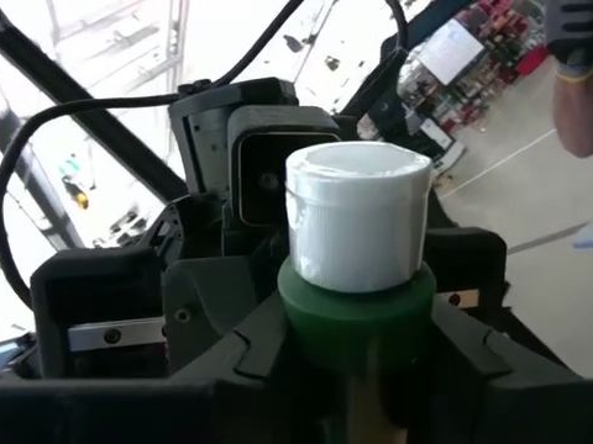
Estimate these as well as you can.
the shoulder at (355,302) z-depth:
7.3 centimetres
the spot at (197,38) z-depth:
260.4 centimetres
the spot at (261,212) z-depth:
18.2 centimetres
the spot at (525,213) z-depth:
270.7 centimetres
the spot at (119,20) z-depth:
255.2 centimetres
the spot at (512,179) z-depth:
333.3 centimetres
